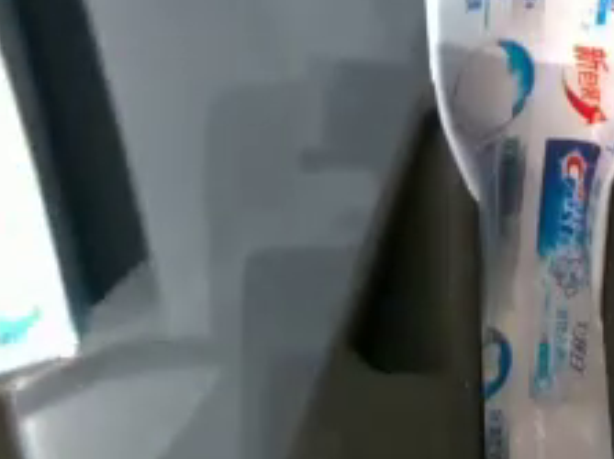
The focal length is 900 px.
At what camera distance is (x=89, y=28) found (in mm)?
190

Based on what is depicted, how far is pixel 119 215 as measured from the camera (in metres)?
0.192

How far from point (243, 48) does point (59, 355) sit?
7.3 centimetres

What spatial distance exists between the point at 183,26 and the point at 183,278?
0.173 feet

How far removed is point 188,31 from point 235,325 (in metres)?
0.063

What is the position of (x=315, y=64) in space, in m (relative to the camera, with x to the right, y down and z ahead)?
(0.002, -0.036, 0.198)

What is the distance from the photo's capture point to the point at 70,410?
7.62 inches

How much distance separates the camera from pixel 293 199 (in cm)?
19.7

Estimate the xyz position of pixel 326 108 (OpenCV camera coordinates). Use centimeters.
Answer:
(0.5, -2.6, 19.8)

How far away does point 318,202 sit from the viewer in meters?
0.198

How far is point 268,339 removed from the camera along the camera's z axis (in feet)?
0.644

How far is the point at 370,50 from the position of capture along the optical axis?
0.200 m

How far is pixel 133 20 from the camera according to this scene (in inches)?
7.53

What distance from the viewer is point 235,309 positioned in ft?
0.640

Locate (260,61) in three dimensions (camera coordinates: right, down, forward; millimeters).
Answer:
(-10, -36, 196)
